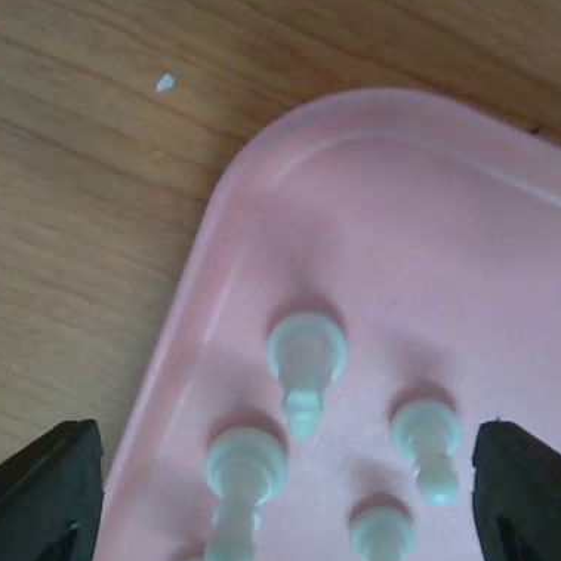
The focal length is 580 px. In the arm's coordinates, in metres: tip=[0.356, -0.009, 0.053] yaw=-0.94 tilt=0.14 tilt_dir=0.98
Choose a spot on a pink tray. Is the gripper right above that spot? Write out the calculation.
Pink tray: pixel (489, 268)
Going straight down, the gripper lands at: (296, 362)
Offset right in the image ≈ 0.041 m
Offset up in the image ≈ 0.020 m
Image right, in the arm's axes = (cos(yaw), sin(yaw)) = (cos(-0.94), sin(-0.94)) = (0.590, -0.808)
Image up, in the arm's axes = (-sin(yaw), cos(yaw)) = (0.808, 0.590)
Move = offset right * image right + offset up * image up = 0.041 * (0.590, -0.808) + 0.020 * (0.808, 0.590) = (0.040, -0.021) m
New position = tip + move = (0.356, -0.009) + (0.040, -0.021) = (0.396, -0.030) m
Length of the move = sqrt(0.040^2 + (-0.021)^2) = 0.045 m
Lined up (within 0.02 m)? 0.045 >= 0.02, so no
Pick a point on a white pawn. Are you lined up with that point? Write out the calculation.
White pawn: pixel (427, 427)
Going straight down, the gripper lands at: (296, 362)
Offset right in the image ≈ 0.030 m
Offset up in the image ≈ -0.017 m
Image right, in the arm's axes = (cos(yaw), sin(yaw)) = (cos(-0.94), sin(-0.94)) = (0.590, -0.808)
Image up, in the arm's axes = (-sin(yaw), cos(yaw)) = (0.808, 0.590)
Move = offset right * image right + offset up * image up = 0.030 * (0.590, -0.808) + (-0.017) * (0.808, 0.590) = (0.004, -0.034) m
New position = tip + move = (0.356, -0.009) + (0.004, -0.034) = (0.360, -0.043) m
Length of the move = sqrt(0.004^2 + (-0.034)^2) = 0.034 m
Lined up (within 0.02 m)? 0.034 >= 0.02, so no
